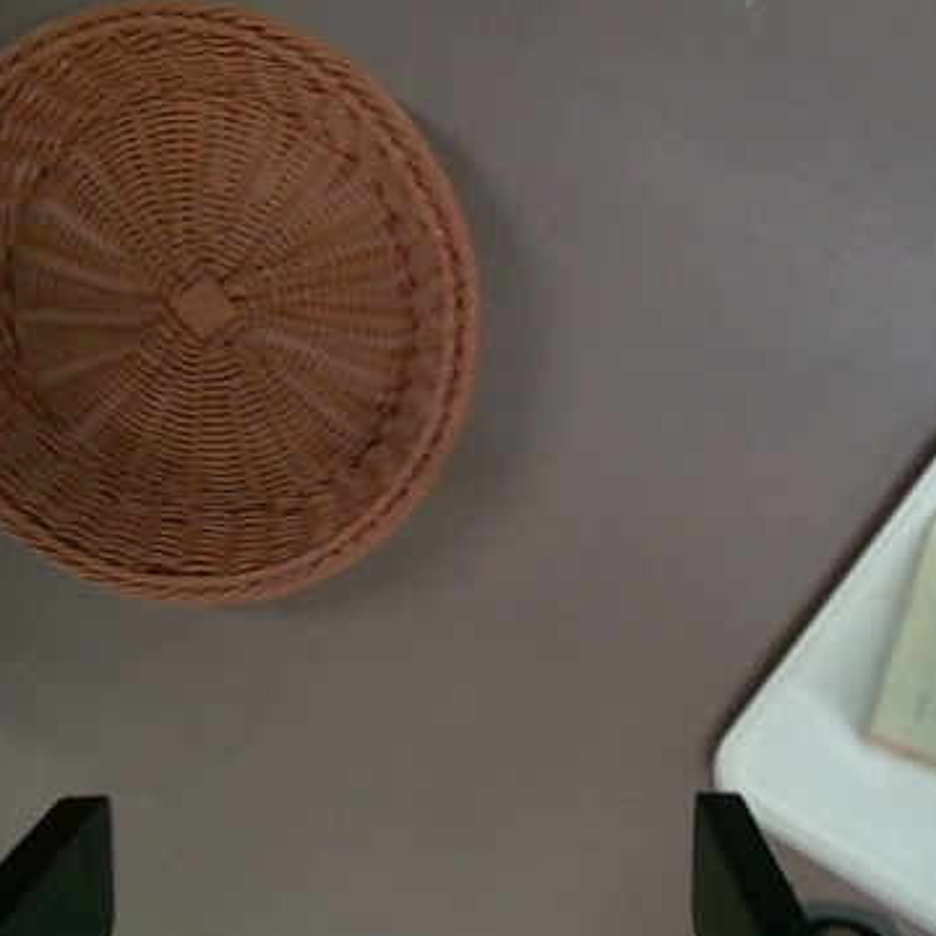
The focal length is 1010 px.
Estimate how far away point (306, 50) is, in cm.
46.2
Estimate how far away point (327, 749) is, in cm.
58.2
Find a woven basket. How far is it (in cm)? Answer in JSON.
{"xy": [186, 285], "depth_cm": 52.1}
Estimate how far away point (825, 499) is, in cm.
54.3
